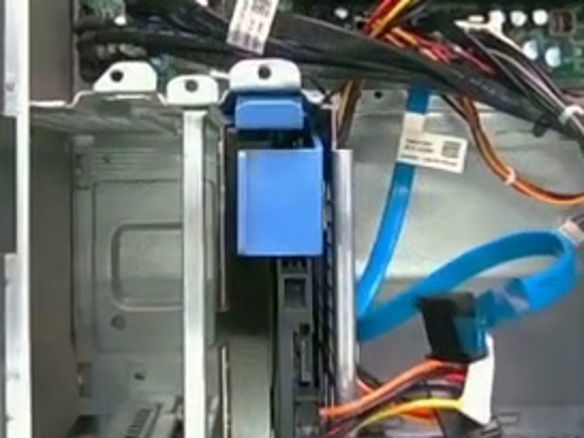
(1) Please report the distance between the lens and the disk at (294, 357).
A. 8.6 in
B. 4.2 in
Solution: A
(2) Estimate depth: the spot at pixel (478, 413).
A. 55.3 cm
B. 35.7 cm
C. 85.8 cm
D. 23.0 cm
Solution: D
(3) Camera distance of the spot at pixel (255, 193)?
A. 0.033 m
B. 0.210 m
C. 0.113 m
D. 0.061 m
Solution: B
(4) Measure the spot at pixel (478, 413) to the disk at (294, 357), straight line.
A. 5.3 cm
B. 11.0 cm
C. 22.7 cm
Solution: A
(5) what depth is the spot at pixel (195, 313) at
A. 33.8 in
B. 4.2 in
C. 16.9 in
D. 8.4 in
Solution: D
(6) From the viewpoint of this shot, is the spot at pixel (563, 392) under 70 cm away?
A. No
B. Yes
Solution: B
